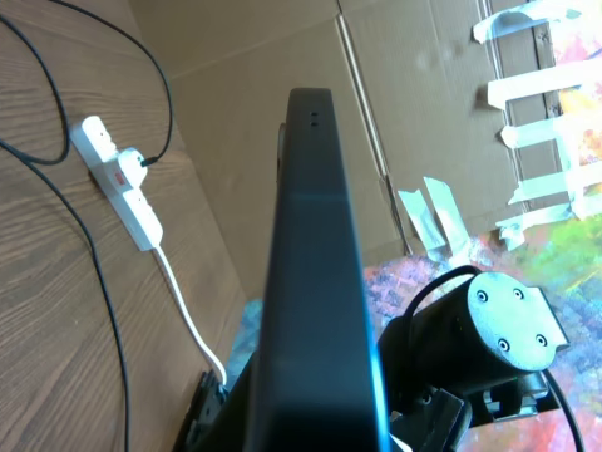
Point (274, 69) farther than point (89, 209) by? Approximately 42.3 cm.
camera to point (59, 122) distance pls Its depth is about 51.1 cm.
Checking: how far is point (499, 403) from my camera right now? Its depth is about 29.2 cm.
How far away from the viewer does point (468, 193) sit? It's about 102.4 cm away.
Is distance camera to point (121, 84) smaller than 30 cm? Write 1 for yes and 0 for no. 0
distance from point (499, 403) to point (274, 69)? I'd say 83.5 cm.
